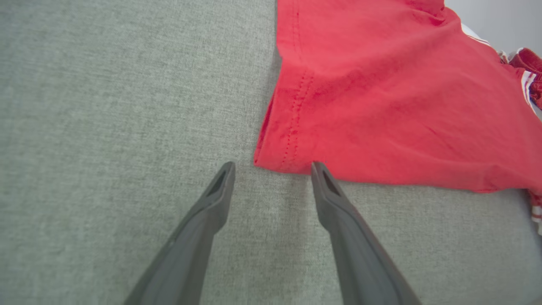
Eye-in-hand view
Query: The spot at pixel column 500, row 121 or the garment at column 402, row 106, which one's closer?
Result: The garment at column 402, row 106
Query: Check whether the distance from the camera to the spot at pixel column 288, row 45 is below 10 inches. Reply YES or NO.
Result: YES
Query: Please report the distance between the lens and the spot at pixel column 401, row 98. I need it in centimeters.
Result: 15.1 centimeters
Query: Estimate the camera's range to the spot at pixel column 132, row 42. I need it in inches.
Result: 4.1 inches
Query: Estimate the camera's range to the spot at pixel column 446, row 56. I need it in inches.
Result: 8.6 inches
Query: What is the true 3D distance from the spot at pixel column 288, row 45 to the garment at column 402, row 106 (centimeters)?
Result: 9.5 centimeters
